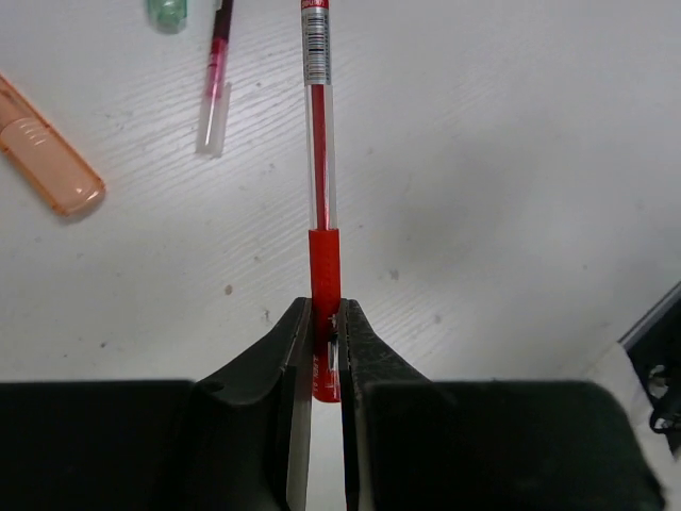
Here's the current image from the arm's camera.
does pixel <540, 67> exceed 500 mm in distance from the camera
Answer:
No.
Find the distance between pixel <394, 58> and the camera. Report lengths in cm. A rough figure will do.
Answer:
Pixel <394, 58> sits about 29 cm away.
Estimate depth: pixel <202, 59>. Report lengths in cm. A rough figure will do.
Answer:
Roughly 24 cm.
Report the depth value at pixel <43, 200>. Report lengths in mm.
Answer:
About 210 mm from the camera.
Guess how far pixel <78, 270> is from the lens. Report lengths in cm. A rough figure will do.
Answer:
Roughly 21 cm from the viewpoint.
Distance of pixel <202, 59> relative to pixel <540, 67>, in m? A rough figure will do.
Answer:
Straight line: 0.27 m.
